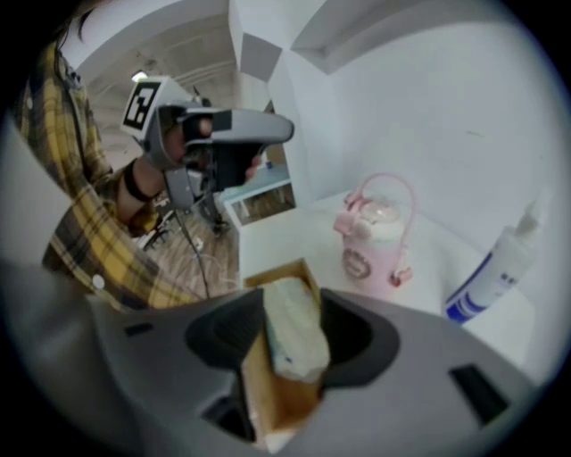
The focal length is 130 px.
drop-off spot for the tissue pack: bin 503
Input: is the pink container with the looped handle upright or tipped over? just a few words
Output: it's standing upright
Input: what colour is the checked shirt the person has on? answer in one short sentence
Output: the shirt is yellow and black.
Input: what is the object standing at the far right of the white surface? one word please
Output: bottle
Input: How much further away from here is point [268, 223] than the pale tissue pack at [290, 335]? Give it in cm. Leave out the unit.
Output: 41.6
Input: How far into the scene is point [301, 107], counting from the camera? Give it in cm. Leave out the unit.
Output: 48.5
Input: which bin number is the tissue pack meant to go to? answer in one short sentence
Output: it should go to bin 503.
